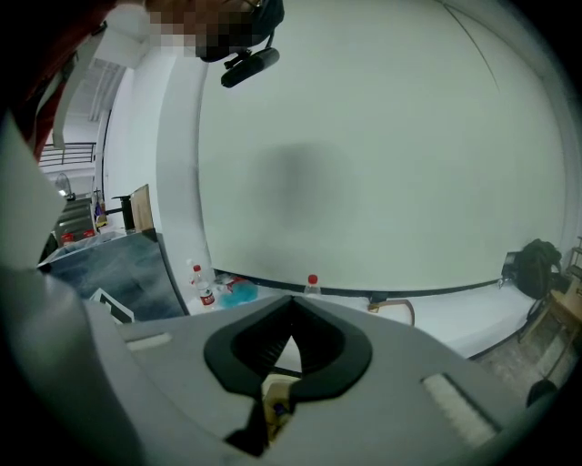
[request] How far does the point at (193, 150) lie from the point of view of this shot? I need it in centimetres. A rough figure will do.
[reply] About 56 centimetres
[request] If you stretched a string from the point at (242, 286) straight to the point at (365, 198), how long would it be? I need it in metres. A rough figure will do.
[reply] About 0.71 metres
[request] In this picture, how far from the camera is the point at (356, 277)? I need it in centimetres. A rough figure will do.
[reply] About 50 centimetres
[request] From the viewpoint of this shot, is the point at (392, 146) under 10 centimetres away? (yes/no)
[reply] No
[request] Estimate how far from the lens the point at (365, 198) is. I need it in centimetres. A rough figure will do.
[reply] About 43 centimetres
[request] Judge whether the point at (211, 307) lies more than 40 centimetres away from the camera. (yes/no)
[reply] Yes
